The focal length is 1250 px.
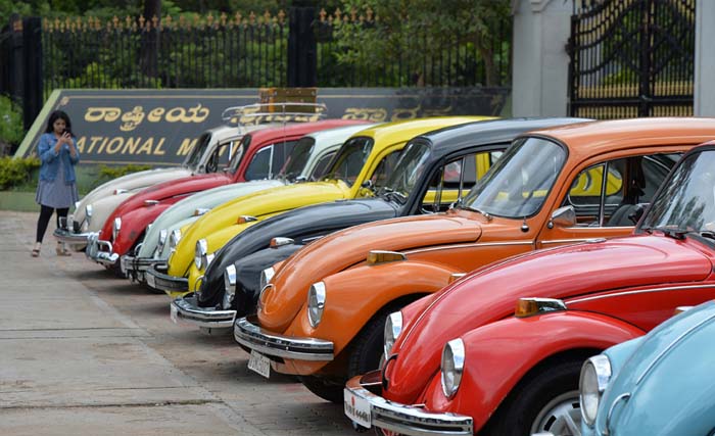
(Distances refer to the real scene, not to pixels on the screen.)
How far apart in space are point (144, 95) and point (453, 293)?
18275 mm

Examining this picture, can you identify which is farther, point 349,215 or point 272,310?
point 349,215

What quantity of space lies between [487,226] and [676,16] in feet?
32.0

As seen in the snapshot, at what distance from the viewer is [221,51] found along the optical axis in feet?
80.6

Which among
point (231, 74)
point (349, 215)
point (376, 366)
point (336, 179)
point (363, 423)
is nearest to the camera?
point (363, 423)

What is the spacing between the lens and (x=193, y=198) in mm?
12734

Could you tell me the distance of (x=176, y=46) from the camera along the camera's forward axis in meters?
23.9

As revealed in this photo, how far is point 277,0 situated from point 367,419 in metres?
44.3

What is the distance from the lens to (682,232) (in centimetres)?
582

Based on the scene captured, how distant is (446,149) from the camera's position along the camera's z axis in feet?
29.2

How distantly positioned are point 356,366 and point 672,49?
1071 cm

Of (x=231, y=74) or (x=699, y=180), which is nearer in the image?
(x=699, y=180)

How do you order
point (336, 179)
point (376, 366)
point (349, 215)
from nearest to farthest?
point (376, 366), point (349, 215), point (336, 179)

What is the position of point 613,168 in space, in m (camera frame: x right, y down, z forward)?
(1.52, -0.29, 7.43)

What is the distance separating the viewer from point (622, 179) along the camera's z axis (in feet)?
24.5

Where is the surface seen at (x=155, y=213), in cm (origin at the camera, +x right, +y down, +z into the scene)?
(-215, -4, 1329)

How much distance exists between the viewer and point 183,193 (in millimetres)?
13984

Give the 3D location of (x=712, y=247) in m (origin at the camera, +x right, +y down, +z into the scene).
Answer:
(1.58, 0.13, 5.54)

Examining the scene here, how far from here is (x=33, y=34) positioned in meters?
24.9

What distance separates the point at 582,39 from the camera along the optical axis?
751 inches

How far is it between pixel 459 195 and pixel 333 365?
2.37 meters

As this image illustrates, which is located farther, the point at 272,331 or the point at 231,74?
the point at 231,74

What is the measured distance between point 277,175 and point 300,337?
21.1 feet
